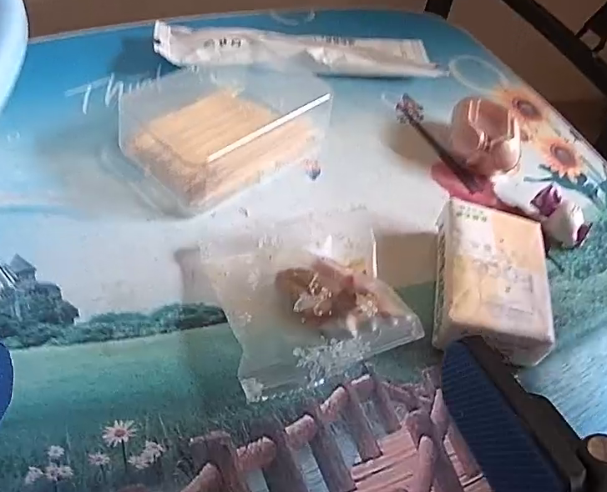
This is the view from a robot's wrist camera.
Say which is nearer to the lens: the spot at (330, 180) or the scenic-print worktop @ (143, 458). The scenic-print worktop @ (143, 458) is the nearer one.
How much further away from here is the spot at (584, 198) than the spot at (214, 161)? Close to 47 millimeters.
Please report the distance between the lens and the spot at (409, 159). 263 millimeters.
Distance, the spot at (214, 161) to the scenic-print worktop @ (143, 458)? Straight line: 131 millimeters.
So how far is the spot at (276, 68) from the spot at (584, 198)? Best guess: 198 millimeters.
